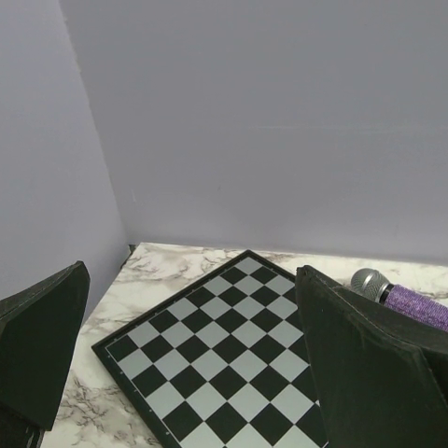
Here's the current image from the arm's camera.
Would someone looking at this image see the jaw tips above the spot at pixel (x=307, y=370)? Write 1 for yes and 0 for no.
1
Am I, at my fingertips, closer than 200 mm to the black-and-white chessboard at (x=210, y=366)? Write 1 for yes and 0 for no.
0
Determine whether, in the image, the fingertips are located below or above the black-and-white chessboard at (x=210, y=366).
above
